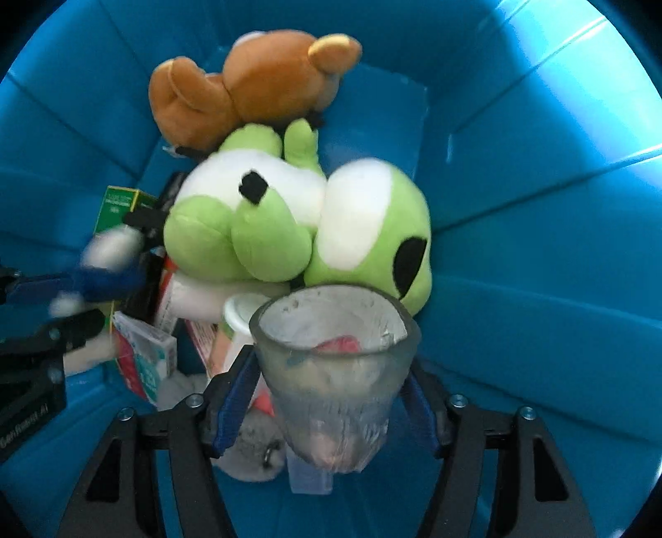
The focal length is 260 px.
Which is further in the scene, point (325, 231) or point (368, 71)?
point (368, 71)

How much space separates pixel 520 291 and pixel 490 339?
3.0 centimetres

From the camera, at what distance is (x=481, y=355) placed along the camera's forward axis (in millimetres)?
113

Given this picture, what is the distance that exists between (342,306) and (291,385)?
52 mm

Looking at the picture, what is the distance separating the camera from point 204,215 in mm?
126

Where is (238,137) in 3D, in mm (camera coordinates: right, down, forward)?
(-69, -114, 169)

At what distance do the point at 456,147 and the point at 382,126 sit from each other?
0.303 ft

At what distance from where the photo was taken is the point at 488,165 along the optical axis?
13.7 cm

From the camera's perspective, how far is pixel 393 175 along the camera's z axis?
0.455 feet

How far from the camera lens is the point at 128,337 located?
0.180m

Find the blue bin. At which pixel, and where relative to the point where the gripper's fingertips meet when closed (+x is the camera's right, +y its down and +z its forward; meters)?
(538, 206), offset (0.105, -0.074, -0.038)

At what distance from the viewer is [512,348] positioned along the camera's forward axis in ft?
0.305

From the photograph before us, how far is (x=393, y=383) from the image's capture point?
87 millimetres

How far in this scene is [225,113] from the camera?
6.56 inches

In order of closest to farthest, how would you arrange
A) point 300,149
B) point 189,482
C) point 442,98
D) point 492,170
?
1. point 189,482
2. point 492,170
3. point 300,149
4. point 442,98

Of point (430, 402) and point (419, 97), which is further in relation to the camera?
point (419, 97)

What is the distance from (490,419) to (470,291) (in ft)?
0.295

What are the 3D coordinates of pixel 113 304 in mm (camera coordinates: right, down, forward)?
(-202, 21, 179)
